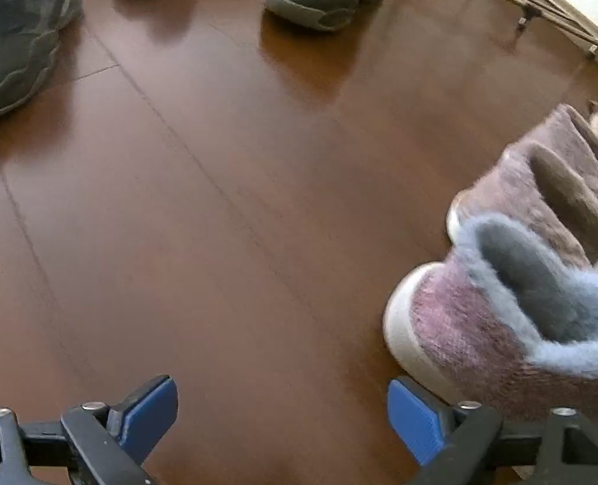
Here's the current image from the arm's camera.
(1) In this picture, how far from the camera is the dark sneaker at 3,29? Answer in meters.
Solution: Approx. 0.283m.
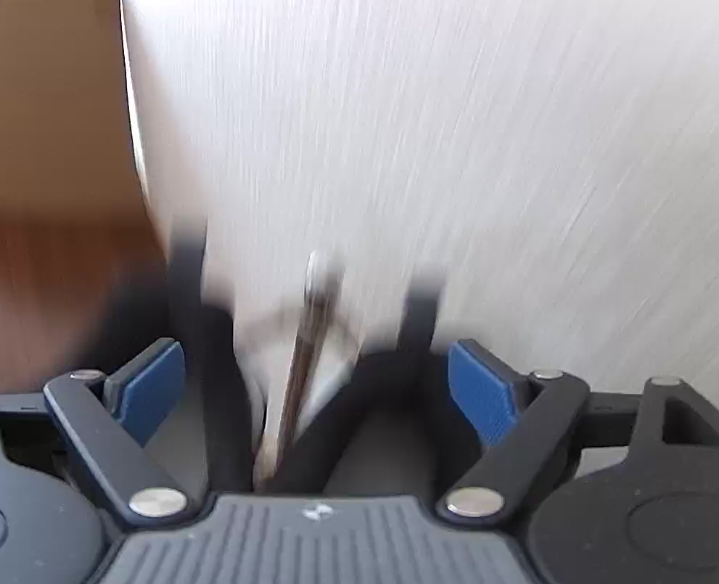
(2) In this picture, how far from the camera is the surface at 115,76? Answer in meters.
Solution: Approx. 1.157m.
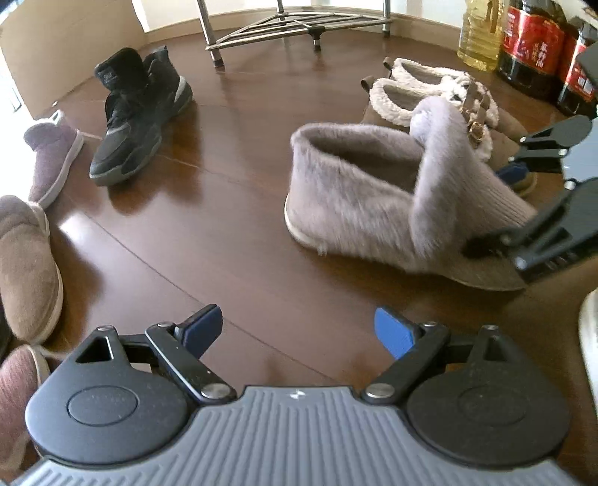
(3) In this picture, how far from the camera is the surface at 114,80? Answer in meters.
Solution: Approx. 0.296m.
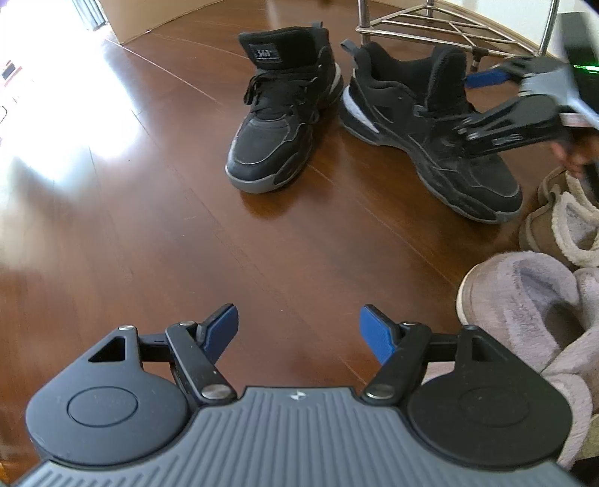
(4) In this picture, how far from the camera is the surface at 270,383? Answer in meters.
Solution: Approx. 0.232m.
